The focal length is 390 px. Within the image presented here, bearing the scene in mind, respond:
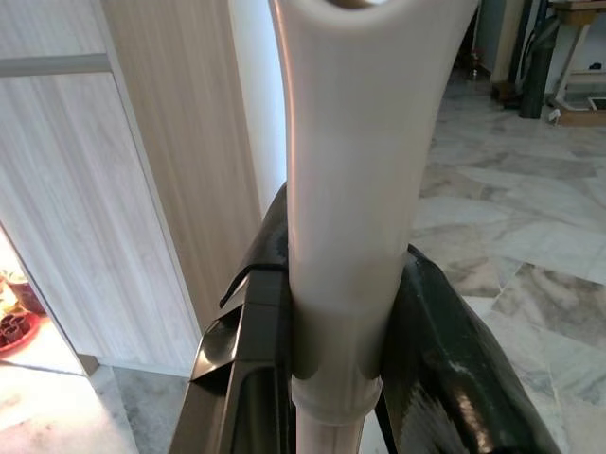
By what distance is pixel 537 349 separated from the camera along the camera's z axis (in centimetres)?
101.1

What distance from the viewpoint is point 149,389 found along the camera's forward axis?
0.960 meters

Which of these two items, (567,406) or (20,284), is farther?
(20,284)

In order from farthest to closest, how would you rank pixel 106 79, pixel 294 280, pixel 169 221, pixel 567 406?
pixel 567 406 → pixel 169 221 → pixel 106 79 → pixel 294 280

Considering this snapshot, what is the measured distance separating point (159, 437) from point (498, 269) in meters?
1.122

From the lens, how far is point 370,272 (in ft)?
0.208

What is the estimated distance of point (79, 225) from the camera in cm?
73.7

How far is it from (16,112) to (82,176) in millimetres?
135

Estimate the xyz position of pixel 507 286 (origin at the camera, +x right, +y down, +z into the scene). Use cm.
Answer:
(63.3, 19.1, 122.9)

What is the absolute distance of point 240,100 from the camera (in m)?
0.956

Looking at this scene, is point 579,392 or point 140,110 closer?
point 140,110

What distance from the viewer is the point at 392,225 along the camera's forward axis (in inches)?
2.40

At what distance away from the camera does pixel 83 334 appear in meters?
0.918

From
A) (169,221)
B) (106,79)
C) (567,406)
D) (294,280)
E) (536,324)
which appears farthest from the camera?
(536,324)

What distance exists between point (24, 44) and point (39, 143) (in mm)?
162

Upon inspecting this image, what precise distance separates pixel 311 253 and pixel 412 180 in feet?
0.066

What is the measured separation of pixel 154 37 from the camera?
23.89 inches

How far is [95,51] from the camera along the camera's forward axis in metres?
0.528

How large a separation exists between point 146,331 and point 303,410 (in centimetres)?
87.2

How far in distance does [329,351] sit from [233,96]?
3.026ft

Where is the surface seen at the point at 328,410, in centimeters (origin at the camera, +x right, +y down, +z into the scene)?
(0.4, 4.3, 8.9)

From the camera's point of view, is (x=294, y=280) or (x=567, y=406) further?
(x=567, y=406)

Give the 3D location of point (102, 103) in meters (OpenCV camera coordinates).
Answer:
(-0.310, -0.184, 0.572)
